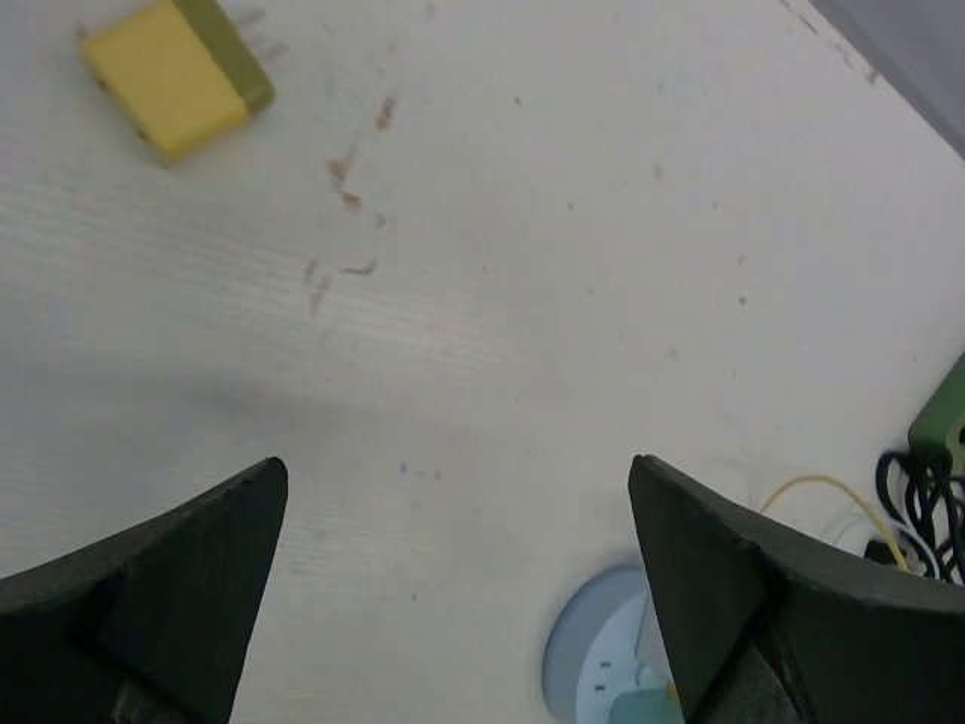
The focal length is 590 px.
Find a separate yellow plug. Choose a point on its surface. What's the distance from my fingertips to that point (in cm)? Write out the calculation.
Where the fingertips would meet: at (459, 464), depth ≈ 14.8 cm
Separate yellow plug: at (178, 76), depth ≈ 18.6 cm
Forward = object depth - fingertip depth = 18.6 - 14.8 = 3.8 cm
Right of the fingertips ≈ -9.2 cm
Down from the fingertips ≈ -11.7 cm
Distance = sqrt(forward^2 + right^2 + down^2) = sqrt(3.8^2 + (-9.2)^2 + (-11.7)^2) = 15.4 cm
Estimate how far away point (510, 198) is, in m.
0.284
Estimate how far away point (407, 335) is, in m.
0.263
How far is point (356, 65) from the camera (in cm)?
24.0
